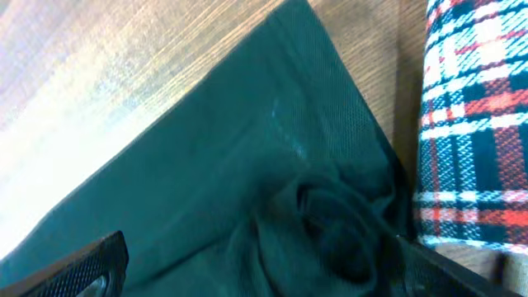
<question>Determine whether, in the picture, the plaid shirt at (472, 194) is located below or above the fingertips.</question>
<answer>Above.</answer>
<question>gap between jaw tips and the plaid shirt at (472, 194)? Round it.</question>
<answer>Approx. 7 cm.</answer>
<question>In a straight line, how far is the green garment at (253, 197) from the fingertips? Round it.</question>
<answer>Approx. 5 cm.</answer>
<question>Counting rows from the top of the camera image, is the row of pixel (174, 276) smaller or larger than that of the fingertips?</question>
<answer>Larger.</answer>
